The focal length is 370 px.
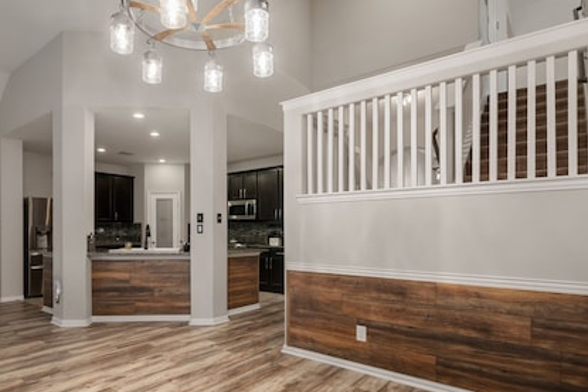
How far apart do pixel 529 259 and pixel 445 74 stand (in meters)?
1.41

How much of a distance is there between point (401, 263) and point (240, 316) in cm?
260

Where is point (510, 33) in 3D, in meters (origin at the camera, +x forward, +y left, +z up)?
(7.06, -3.51, 2.65)

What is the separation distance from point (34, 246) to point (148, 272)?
9.70ft

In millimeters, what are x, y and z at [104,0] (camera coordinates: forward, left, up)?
(3958, 2095, 2121)

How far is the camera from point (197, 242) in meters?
4.29

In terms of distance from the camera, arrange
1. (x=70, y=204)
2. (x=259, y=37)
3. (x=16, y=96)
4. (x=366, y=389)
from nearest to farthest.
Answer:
(x=259, y=37) → (x=366, y=389) → (x=70, y=204) → (x=16, y=96)

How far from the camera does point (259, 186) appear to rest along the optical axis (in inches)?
296

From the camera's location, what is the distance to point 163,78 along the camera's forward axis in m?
4.40

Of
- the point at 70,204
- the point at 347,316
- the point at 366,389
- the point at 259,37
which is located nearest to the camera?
the point at 259,37

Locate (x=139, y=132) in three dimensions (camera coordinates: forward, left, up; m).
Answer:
(5.52, 2.43, 0.98)

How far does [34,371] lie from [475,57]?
4080mm

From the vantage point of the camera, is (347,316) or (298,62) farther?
(298,62)

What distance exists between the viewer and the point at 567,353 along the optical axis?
2373 mm

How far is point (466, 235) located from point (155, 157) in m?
6.47

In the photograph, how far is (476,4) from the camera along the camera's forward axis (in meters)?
5.68

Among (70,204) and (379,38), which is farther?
(379,38)

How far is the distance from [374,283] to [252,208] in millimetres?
4787

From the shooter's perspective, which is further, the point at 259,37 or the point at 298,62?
the point at 298,62

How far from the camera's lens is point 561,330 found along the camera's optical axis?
241 cm

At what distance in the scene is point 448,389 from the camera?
2658 mm

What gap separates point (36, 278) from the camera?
5.57m

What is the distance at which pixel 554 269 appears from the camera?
8.08 feet
